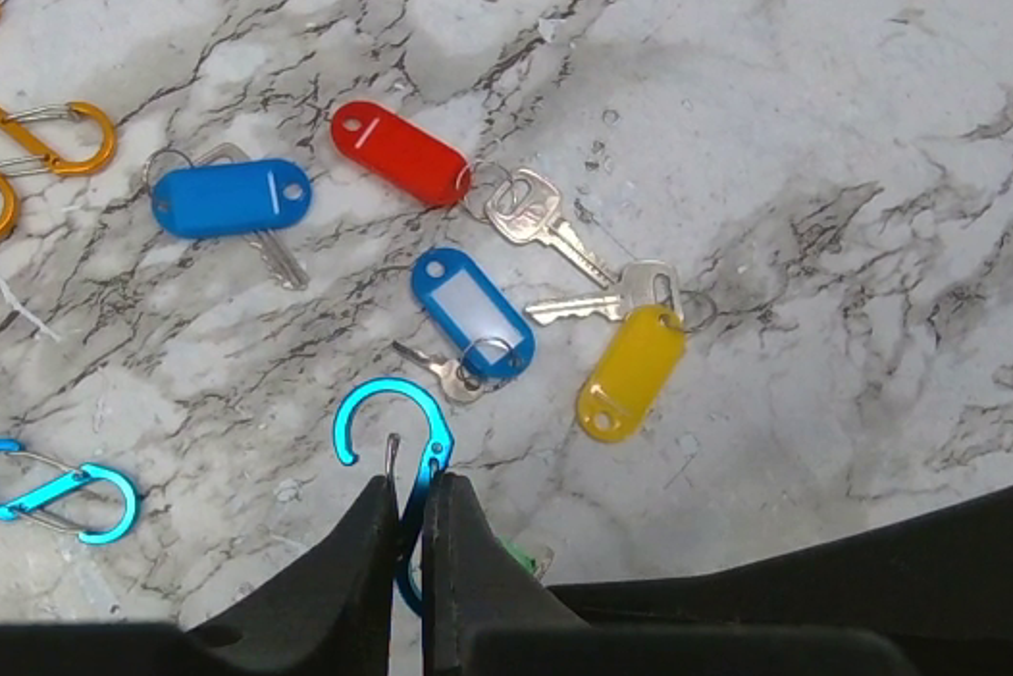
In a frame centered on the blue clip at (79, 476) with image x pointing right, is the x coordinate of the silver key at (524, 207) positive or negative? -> positive
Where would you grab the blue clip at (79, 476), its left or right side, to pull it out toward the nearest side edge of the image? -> left
